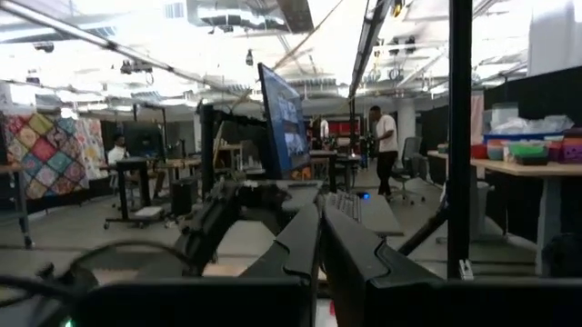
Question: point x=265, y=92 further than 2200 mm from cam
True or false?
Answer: False

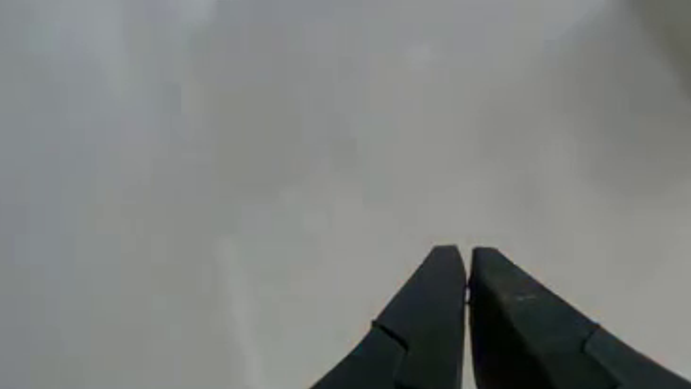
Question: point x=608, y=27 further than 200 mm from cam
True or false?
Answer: True

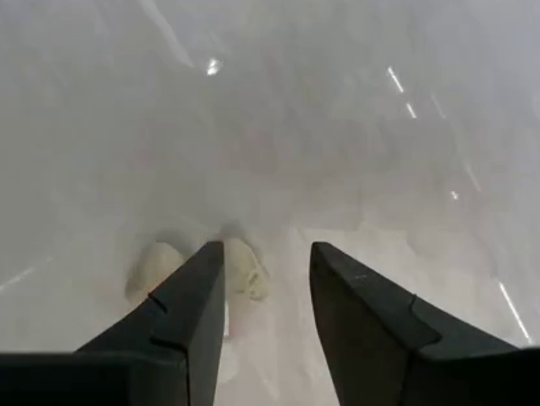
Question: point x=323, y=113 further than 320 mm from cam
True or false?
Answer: False

